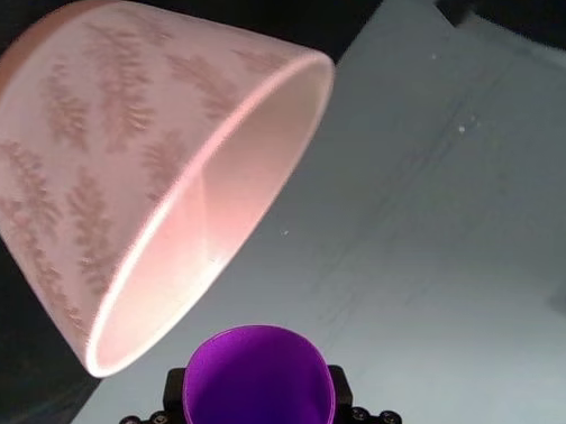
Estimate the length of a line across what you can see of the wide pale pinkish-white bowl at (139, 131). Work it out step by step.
True size ≈ 9.5 cm
Edge pixels: (25, 278), (217, 25)
Apparent size = √((217 - 25)² + (278 - 25)²) = 318 px
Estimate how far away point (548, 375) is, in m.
0.685
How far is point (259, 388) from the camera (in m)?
0.165
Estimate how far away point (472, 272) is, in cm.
72.2
